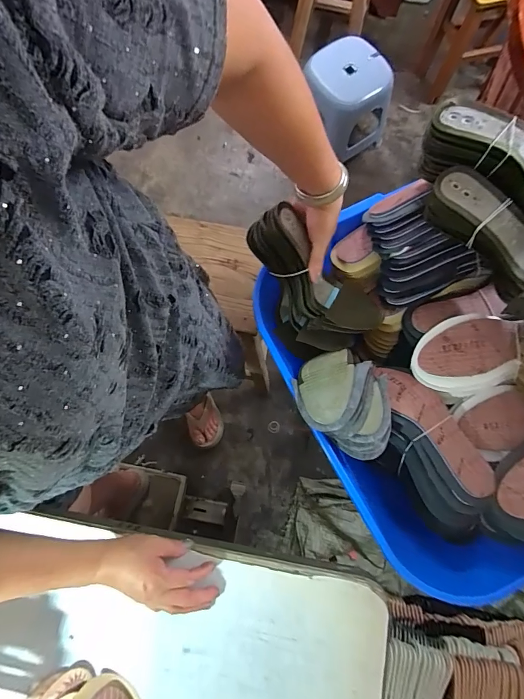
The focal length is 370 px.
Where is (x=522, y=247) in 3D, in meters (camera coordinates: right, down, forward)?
(0.324, -0.126, 0.456)

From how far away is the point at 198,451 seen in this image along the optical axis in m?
1.278

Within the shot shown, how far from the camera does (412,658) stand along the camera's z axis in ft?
2.883

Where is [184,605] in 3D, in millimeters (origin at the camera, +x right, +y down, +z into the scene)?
(-98, 324, 463)

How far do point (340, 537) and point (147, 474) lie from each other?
666mm

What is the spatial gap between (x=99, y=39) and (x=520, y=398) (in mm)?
630

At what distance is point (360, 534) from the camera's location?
1185 millimetres

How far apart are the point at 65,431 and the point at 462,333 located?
1.767 ft

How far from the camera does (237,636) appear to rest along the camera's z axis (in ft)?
1.613

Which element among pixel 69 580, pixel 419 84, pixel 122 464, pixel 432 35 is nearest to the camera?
pixel 69 580

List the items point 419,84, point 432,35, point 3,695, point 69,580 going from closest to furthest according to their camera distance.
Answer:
point 69,580, point 3,695, point 432,35, point 419,84

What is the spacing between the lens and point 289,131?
35.0cm

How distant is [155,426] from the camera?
45.2 cm

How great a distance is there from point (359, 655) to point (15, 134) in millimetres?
611

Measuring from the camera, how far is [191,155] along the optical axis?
154.9 cm

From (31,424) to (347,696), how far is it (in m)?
0.535

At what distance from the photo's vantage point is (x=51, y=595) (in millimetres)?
504

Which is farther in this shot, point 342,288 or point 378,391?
point 342,288

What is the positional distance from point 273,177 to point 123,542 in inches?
56.80

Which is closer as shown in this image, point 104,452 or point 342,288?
point 104,452

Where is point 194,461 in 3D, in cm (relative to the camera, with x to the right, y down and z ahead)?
(-23.5, 39.0, 127.5)

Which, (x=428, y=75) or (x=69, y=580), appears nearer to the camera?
(x=69, y=580)

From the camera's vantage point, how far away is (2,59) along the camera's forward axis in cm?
10.6
